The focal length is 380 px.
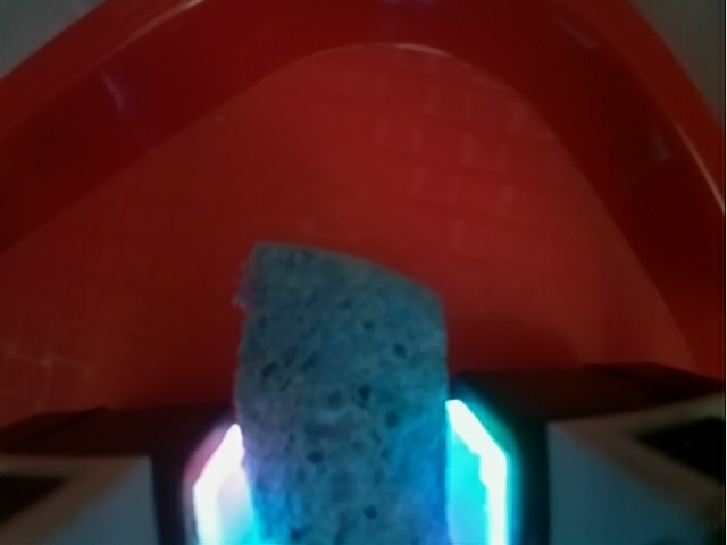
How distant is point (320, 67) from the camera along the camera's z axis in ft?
0.247

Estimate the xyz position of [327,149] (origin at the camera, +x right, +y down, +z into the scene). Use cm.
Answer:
(-0.4, -2.6, 7.4)

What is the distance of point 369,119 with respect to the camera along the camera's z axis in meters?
0.075

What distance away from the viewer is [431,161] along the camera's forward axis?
0.074m

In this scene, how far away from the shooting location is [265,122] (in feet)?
0.244

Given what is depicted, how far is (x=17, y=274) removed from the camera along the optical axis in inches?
2.82

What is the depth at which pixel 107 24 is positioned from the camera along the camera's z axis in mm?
55

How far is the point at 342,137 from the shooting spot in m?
0.074

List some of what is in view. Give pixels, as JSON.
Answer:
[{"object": "sponge", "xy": [341, 386]}]

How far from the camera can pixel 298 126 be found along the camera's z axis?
7.4 cm
